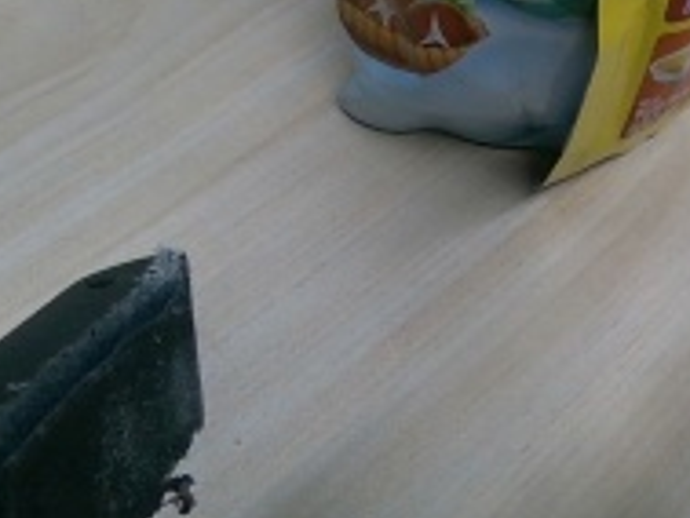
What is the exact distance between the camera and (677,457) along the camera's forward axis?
0.12 meters

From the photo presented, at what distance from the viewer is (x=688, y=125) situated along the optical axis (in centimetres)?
15.7

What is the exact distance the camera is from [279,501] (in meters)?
0.12

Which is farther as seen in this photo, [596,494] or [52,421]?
[596,494]

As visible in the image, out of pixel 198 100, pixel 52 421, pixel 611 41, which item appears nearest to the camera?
pixel 52 421

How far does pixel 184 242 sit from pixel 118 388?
7.0 centimetres

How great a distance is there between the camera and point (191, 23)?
17.4 centimetres

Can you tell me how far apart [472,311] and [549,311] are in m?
0.01

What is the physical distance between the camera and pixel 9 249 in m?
0.15

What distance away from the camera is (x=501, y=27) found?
11.8 centimetres

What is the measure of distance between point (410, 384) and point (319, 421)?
16 mm

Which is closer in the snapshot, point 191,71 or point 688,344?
point 688,344

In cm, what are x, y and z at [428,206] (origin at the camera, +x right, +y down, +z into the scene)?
(1.6, -1.0, 14.9)

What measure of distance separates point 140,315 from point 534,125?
0.272ft

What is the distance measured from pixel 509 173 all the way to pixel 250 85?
5.6 centimetres

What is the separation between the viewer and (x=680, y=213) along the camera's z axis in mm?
146

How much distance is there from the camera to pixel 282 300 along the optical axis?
140mm

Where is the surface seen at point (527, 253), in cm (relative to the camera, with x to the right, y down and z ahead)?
(3.4, -0.1, 14.3)

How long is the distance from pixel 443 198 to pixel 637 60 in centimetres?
4.6

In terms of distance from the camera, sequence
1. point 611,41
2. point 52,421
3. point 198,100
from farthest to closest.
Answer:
point 198,100 → point 611,41 → point 52,421

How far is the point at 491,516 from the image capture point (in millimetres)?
120

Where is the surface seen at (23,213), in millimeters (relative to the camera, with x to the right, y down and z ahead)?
(-56, -8, 151)

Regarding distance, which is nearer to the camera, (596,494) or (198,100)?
(596,494)
